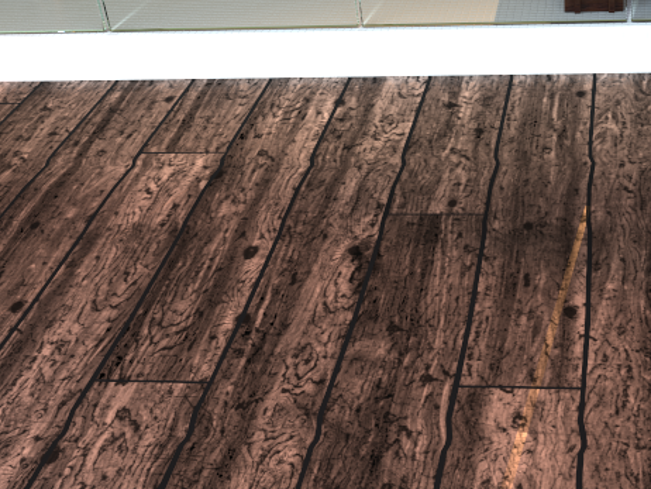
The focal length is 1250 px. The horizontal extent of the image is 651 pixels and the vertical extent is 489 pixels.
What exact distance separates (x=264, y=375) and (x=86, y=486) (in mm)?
359

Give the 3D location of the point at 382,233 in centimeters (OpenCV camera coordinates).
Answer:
(12, -2, 256)

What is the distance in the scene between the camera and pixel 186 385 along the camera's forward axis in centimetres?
219

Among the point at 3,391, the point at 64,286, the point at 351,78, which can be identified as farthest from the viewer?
the point at 351,78

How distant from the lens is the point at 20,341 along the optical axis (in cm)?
237

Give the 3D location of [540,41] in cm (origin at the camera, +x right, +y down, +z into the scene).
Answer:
(54, -52, 313)

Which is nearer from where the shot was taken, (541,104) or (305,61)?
(541,104)

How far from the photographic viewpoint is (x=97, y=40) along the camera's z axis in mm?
3382

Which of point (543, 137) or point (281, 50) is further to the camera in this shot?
point (281, 50)

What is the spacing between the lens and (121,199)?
2818 millimetres

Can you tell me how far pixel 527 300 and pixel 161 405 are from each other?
68 centimetres

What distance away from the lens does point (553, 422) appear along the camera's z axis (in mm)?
1982

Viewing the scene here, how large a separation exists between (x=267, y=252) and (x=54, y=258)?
442mm

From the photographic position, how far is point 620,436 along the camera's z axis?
193 cm

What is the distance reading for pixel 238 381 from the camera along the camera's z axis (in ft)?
7.15

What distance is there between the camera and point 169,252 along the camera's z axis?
2.59 meters

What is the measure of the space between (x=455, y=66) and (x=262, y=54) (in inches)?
20.0

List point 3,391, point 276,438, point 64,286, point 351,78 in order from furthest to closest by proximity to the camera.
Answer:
point 351,78 → point 64,286 → point 3,391 → point 276,438

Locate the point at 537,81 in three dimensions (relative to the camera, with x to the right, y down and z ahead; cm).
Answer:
(54, -42, 315)

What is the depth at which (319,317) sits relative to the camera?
2318 millimetres

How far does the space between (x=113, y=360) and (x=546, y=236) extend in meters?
0.87

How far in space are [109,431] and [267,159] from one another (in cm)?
98

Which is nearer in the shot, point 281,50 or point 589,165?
point 589,165
